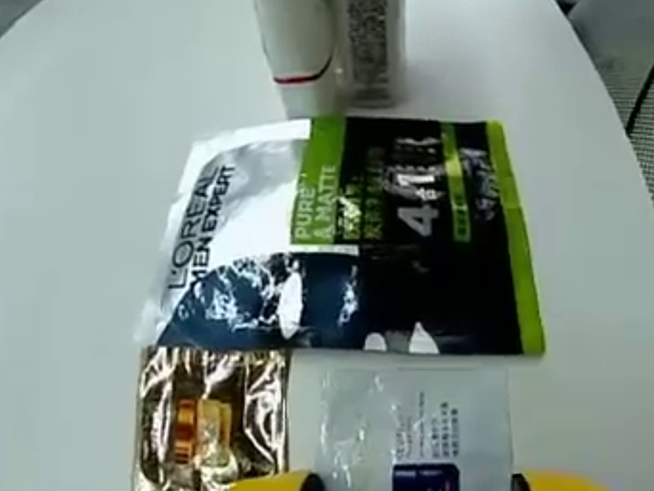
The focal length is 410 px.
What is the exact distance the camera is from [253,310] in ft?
0.49

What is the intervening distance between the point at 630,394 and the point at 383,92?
7.00 inches

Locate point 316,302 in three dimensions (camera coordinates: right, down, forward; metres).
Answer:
(-0.004, 0.021, 0.147)

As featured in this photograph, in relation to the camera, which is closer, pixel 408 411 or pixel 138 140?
pixel 408 411

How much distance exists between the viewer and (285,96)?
18.8 cm

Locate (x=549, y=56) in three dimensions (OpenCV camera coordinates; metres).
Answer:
(0.143, -0.135, 0.224)

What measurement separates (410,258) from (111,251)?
143 millimetres

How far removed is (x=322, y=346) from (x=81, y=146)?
0.23 metres

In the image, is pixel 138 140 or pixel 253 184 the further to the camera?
pixel 138 140

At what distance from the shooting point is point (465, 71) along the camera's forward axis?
0.711ft

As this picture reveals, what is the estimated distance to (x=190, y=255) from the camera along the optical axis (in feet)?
0.55

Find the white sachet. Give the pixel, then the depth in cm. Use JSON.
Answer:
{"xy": [406, 455], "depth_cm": 11.5}

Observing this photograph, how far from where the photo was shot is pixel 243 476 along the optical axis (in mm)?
118

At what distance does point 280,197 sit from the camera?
0.576ft

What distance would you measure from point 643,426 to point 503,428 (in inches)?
2.27

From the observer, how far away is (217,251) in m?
0.17

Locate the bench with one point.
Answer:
[20, 218]

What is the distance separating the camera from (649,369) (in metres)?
0.11

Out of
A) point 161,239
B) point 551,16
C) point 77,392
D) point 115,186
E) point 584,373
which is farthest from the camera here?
point 551,16
